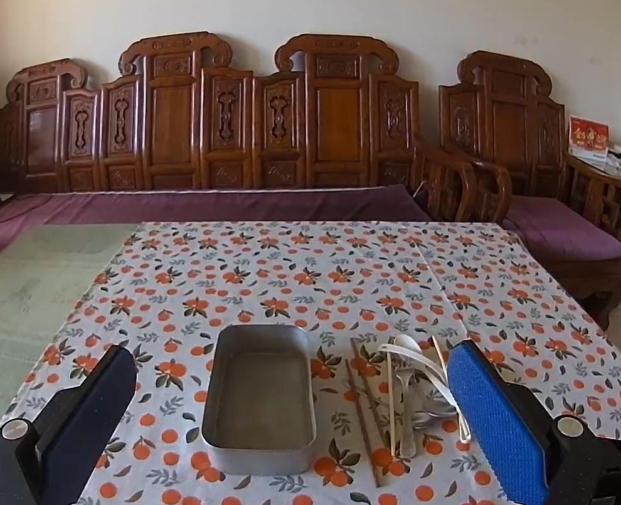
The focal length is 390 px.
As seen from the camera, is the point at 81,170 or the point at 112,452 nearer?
the point at 112,452

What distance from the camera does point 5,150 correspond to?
1.483 metres

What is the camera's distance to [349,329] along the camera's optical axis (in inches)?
24.24

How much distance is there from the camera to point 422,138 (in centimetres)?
155.4

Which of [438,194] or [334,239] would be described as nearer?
[334,239]

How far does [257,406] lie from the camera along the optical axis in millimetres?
465

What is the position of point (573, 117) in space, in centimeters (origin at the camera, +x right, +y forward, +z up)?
(134.1, 153.6, 66.2)

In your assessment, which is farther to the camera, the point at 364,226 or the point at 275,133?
the point at 275,133

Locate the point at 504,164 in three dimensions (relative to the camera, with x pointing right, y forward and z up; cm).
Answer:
(90.0, 158.9, 39.5)

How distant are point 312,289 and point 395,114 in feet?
3.616

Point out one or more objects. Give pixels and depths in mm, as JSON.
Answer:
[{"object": "empty grey metal tin", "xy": [259, 398], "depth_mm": 478}, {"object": "orange-patterned tablecloth", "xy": [293, 288], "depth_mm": 718}]

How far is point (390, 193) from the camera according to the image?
151.0cm

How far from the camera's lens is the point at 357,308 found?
0.666 meters

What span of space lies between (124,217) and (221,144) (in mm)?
517

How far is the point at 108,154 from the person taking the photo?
1.522 m

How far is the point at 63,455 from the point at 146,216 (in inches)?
52.57

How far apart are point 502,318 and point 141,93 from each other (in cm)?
158.9

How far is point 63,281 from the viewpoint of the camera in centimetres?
69.1
